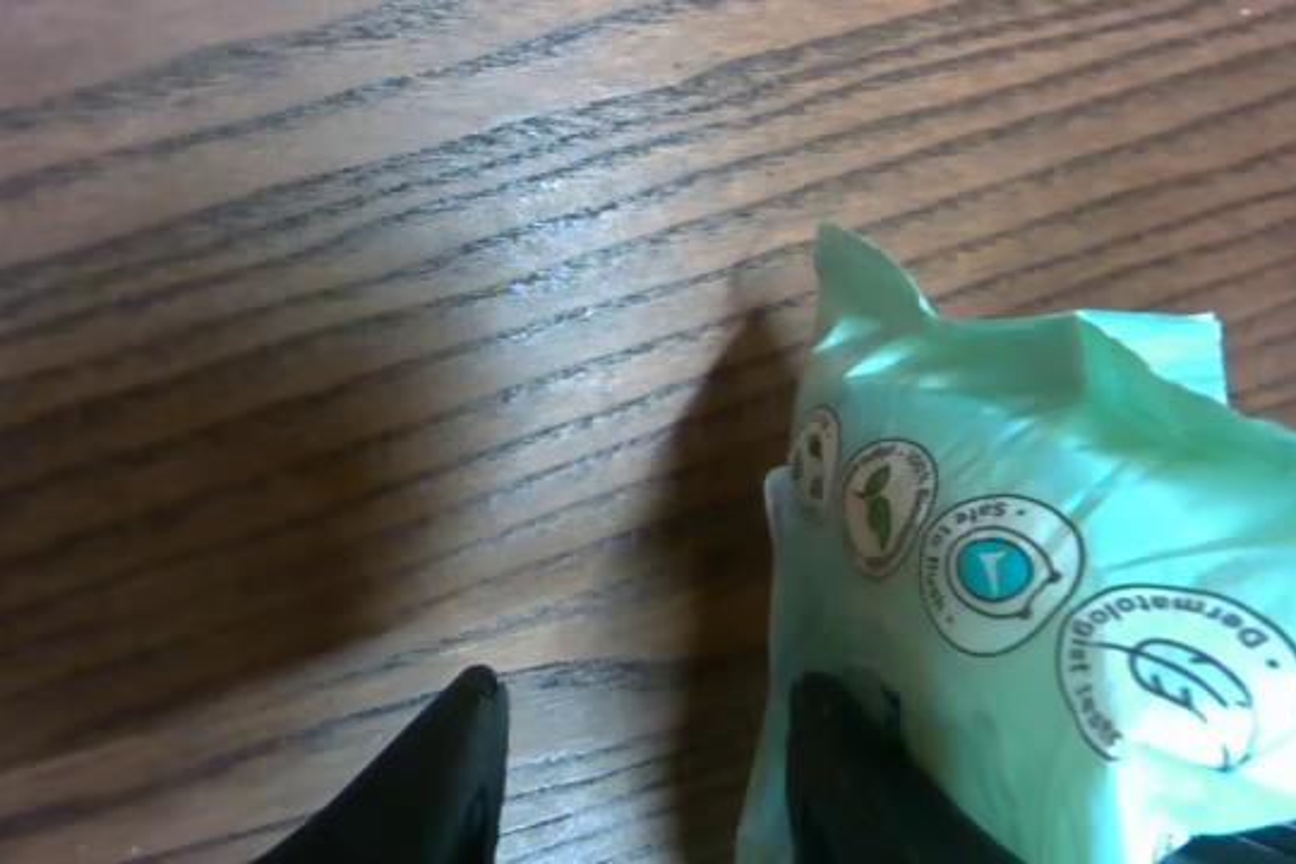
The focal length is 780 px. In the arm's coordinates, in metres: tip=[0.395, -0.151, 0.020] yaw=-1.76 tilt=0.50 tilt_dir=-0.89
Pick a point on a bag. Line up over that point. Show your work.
Bag: at (1095, 579)
Going straight down, the gripper lands at: (588, 636)
Gap right in the image ≈ 0.028 m
Gap up in the image ≈ 0.024 m
Image right, in the arm's axes = (cos(yaw), sin(yaw)) = (cos(-1.76), sin(-1.76)) = (-0.188, -0.982)
Image up, in the arm's axes = (-sin(yaw), cos(yaw)) = (0.982, -0.188)
Move = gap right · image right + gap up · image up = 0.028 · (-0.188, -0.982) + 0.024 · (0.982, -0.188) = (0.018, -0.032) m
Goal = tip + move = (0.395, -0.151) + (0.018, -0.032) = (0.413, -0.183) m
Distance to move = √(0.018² + (-0.032)²) = 0.037 m
Lined up to begin with (within 0.02 m)? 0.037 ≥ 0.02, so no
